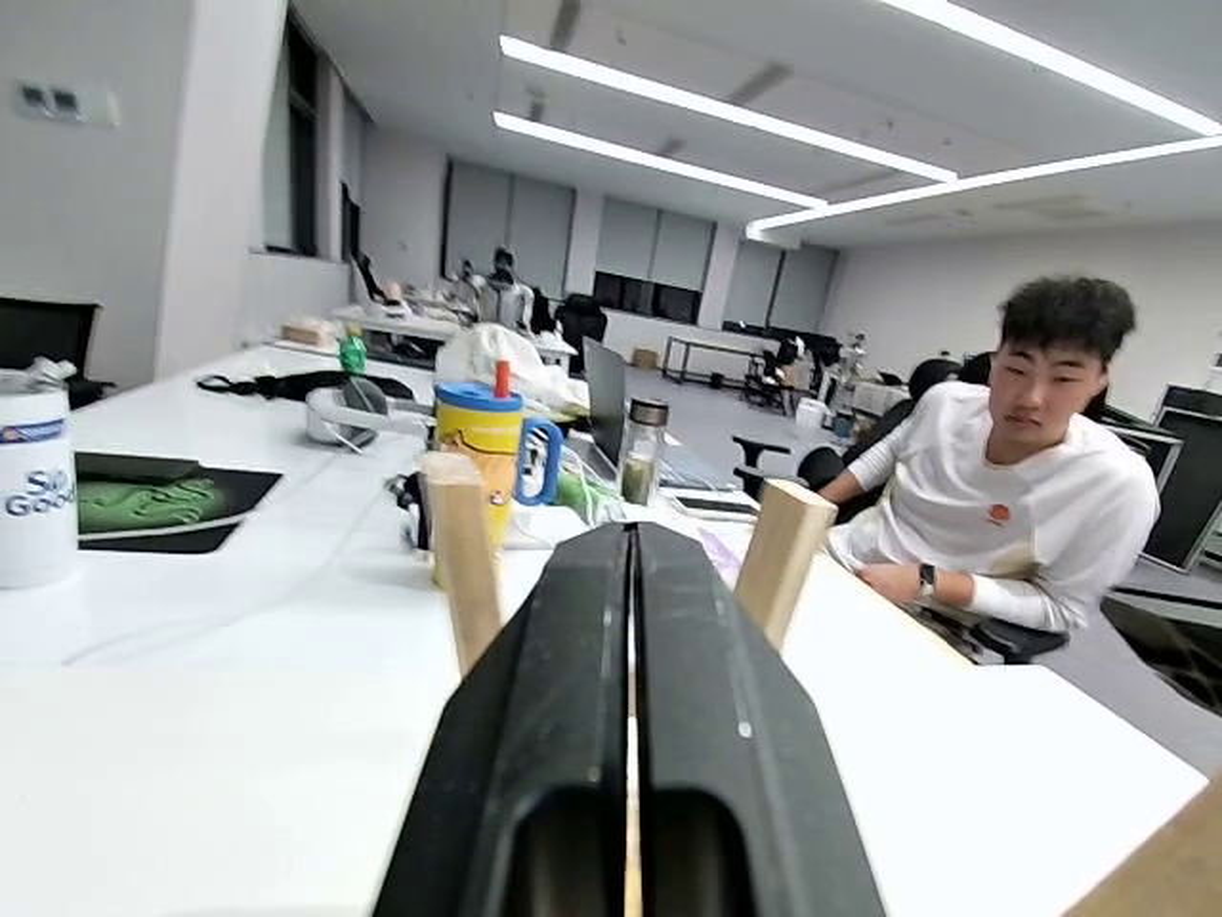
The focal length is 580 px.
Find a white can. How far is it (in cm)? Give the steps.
Position in the image: (35, 447)
Edge pixels: (39, 381), (39, 583)
Size in the image = 583 - 381 = 202 px
True size: about 16.6 cm
Distance = focal length * true size / size in the image = 580 * 16.6 / 202 = 47.7 cm
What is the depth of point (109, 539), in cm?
56.3
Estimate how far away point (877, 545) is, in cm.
122.4
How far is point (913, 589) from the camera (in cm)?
106.1
